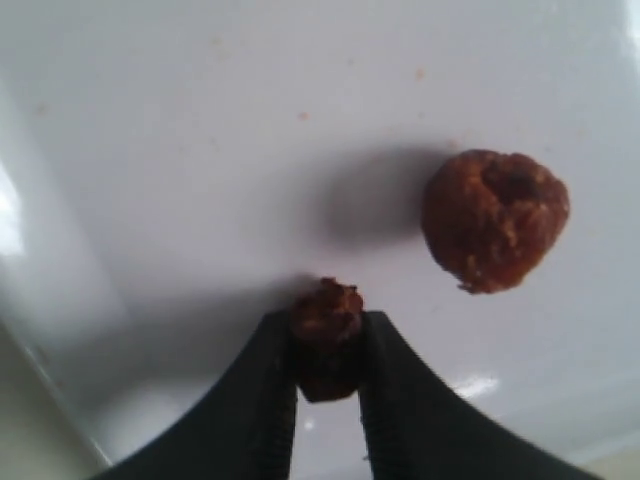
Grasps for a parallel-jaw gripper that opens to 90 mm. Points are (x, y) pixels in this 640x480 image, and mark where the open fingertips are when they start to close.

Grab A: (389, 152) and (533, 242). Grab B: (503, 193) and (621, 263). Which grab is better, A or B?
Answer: A

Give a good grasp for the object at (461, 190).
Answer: [[374, 136], [583, 207]]

